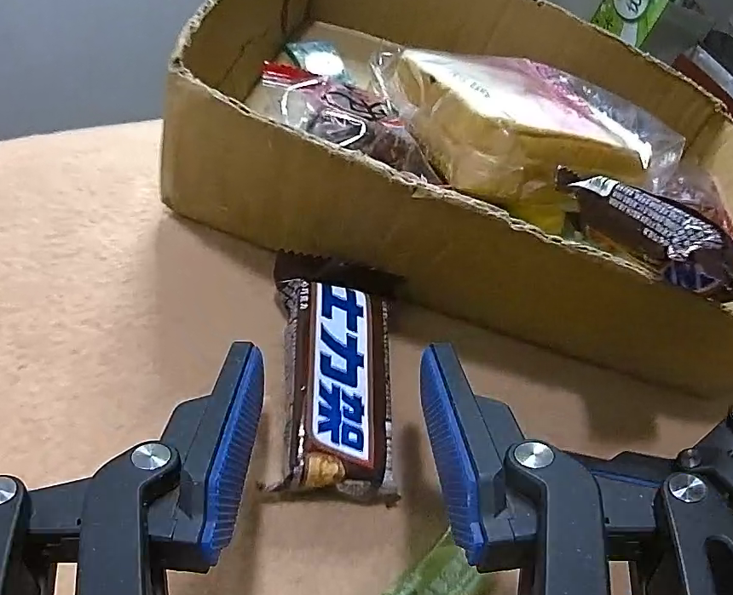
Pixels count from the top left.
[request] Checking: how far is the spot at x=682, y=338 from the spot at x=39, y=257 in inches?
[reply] 8.6 in
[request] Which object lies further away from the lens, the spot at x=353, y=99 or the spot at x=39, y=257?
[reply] The spot at x=353, y=99
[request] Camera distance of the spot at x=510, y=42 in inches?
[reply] 9.8 in
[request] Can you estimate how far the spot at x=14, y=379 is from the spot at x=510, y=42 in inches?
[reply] 10.6 in
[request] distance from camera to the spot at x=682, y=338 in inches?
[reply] 6.3 in
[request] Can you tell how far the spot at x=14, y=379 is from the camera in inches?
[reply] 5.0 in
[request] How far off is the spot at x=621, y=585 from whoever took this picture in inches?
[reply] 5.8 in
